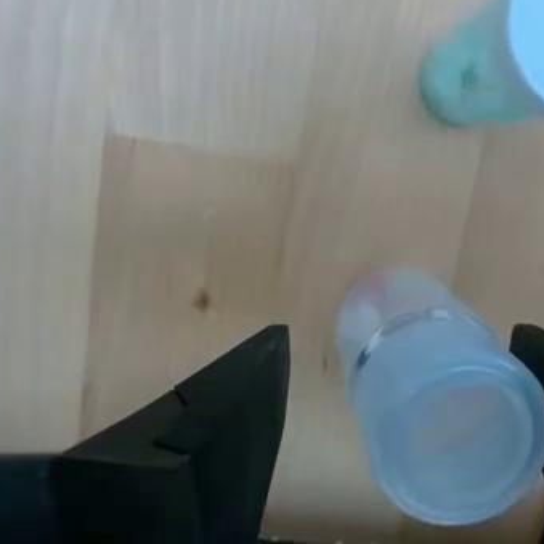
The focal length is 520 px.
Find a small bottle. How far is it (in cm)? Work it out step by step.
Position in the image: (450, 401)
Edge pixels: (358, 420), (525, 368)
Apparent size = sqrt((525 - 358)^2 + (420 - 368)^2) = 175 px
True size ≈ 2.8 cm
Depth = focal length * true size / apparent size = 520 * 2.8 / 175 = 8.3 cm
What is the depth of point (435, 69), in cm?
12.2
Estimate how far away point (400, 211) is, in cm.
13.7
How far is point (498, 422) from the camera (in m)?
0.080
